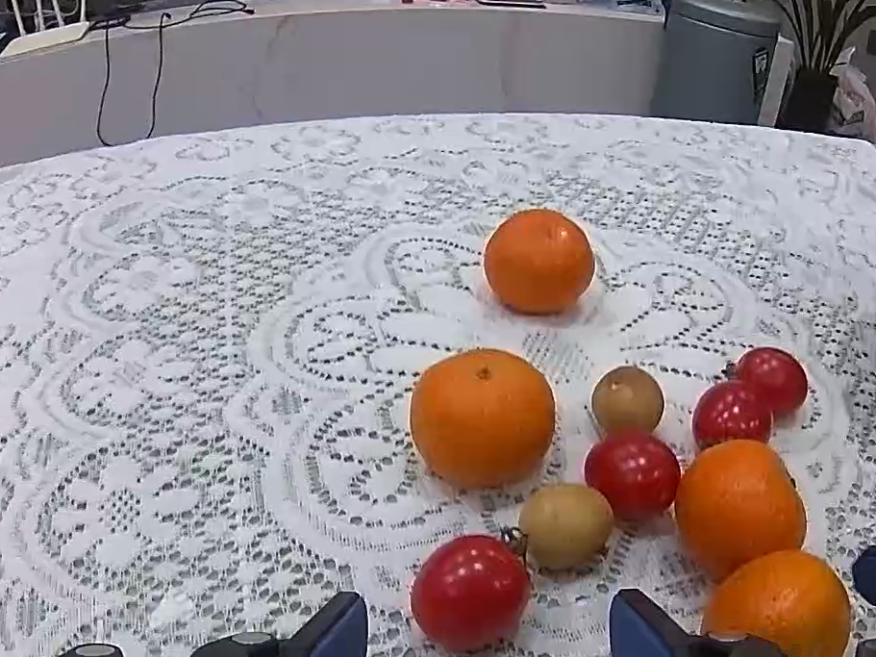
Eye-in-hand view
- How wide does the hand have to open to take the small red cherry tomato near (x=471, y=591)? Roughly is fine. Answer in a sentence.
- I'd put it at 34 mm.
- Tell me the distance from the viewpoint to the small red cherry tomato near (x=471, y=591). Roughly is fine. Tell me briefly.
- Close to 184 mm.
